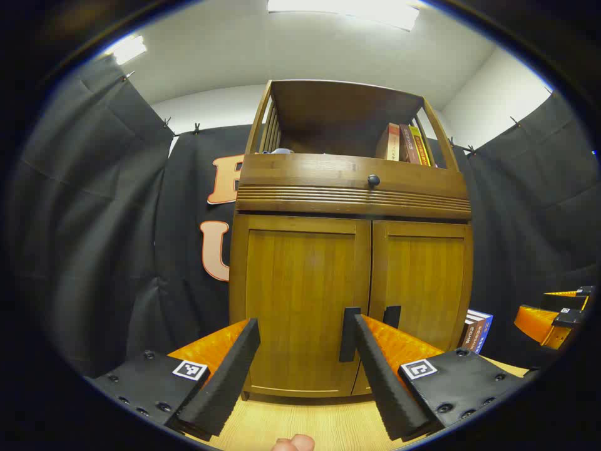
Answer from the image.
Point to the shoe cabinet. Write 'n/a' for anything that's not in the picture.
352,250
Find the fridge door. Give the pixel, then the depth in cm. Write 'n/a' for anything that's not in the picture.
n/a
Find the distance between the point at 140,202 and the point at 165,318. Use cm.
68.0 cm
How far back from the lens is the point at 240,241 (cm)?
41.3 cm
